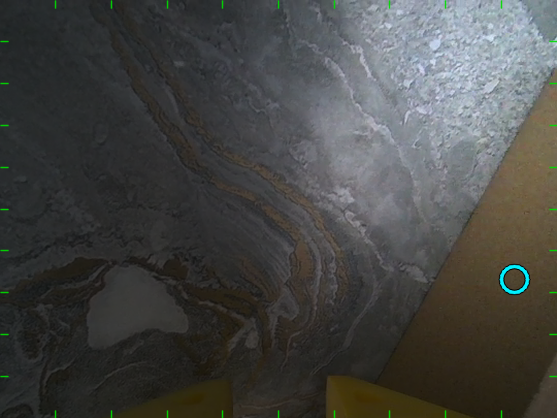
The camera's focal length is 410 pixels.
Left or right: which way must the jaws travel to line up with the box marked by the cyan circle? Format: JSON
{"value": "right"}
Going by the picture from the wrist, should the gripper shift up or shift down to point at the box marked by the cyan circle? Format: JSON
{"value": "up"}
